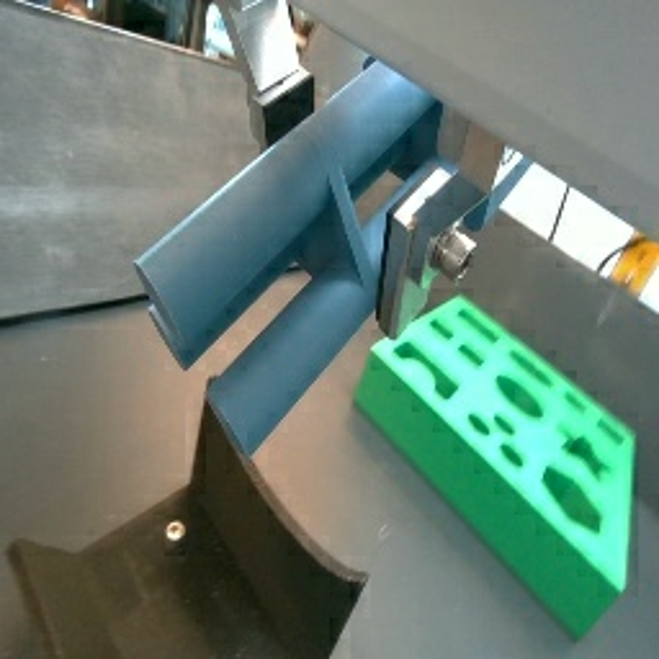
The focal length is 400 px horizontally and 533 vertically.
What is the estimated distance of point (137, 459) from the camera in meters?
0.272

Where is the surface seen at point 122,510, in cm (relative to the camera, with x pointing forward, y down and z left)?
(24.5, 8.4, 12.3)

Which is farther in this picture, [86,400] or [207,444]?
[86,400]

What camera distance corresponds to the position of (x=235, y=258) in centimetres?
10.4

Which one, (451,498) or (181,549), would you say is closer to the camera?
(181,549)

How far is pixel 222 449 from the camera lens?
233 mm

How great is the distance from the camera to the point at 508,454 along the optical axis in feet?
1.151

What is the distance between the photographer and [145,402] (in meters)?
0.307

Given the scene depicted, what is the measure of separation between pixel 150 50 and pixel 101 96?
0.081m

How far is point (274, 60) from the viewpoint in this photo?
13.1 cm

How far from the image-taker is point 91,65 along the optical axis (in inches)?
14.99

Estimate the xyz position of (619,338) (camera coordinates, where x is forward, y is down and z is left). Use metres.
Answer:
(0.471, 0.008, -0.352)

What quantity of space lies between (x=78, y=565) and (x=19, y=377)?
0.435 feet

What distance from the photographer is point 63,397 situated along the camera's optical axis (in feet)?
0.930

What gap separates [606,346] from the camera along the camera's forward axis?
1.568 feet

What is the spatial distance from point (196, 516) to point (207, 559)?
24 millimetres

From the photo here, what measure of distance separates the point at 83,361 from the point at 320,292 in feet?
0.872

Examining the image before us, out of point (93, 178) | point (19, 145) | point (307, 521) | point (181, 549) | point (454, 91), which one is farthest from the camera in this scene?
point (93, 178)

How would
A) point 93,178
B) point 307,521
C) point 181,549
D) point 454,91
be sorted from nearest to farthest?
point 454,91, point 181,549, point 307,521, point 93,178

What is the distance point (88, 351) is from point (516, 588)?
1.205 ft

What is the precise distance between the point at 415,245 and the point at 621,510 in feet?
1.170

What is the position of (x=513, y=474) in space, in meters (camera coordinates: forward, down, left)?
(0.322, 0.088, -0.154)

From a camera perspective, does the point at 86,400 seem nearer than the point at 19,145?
Yes
